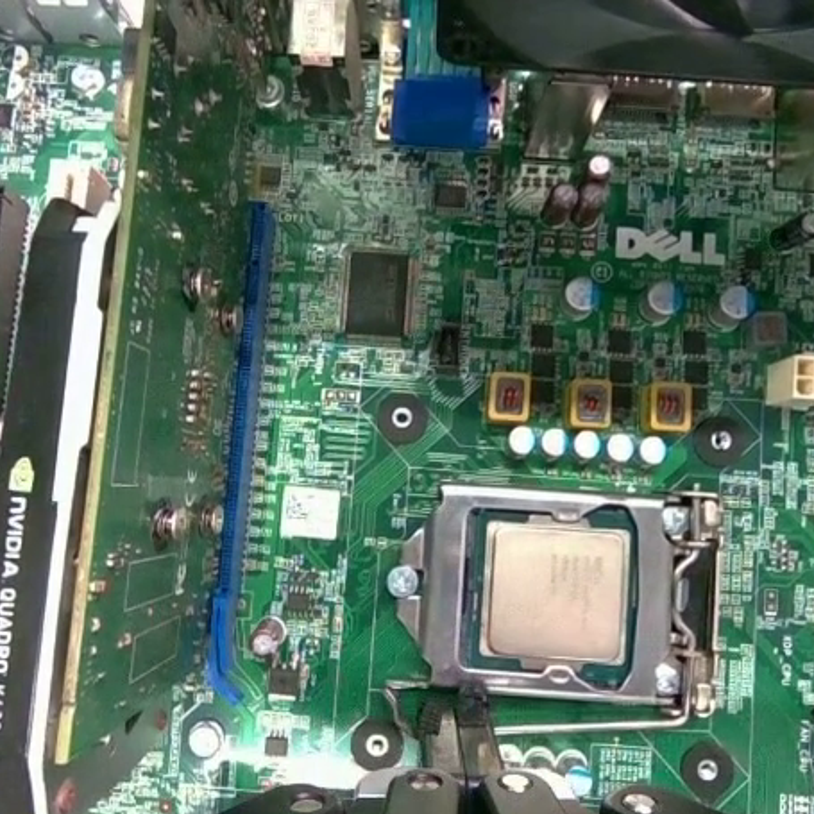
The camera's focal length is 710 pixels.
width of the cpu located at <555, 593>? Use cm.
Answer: approximately 3.2 centimeters
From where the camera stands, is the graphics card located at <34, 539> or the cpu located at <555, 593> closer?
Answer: the graphics card
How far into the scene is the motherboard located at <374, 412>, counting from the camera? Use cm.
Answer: approximately 16.8 centimeters
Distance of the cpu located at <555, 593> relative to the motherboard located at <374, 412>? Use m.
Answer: approximately 0.058 meters
